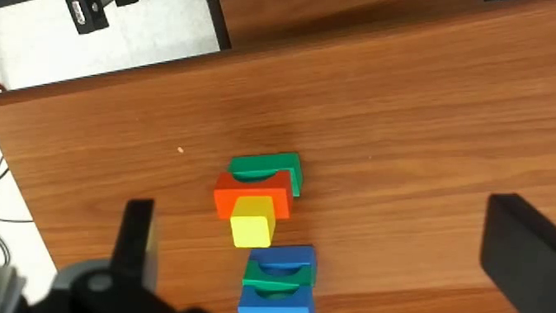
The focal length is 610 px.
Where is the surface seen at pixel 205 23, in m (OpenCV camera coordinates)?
(-0.152, -0.278, 1.253)

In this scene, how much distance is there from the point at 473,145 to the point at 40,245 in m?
1.461

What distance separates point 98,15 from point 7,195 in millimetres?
1276

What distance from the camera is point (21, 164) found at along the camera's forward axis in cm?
58.6

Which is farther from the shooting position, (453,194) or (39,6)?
(39,6)

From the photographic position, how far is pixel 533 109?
0.484 m

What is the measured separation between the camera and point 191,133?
539 mm

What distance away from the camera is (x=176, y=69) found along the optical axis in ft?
1.693

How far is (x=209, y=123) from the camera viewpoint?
0.531 meters

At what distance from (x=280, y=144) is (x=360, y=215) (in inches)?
3.92

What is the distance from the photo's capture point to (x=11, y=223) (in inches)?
64.93

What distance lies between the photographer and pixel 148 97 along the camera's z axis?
20.76 inches

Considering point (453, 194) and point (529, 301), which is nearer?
point (529, 301)

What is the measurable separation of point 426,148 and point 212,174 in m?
0.189

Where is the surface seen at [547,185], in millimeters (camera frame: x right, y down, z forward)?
(216, 23, 514)

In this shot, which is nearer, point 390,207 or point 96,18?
point 96,18

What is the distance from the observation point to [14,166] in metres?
0.588
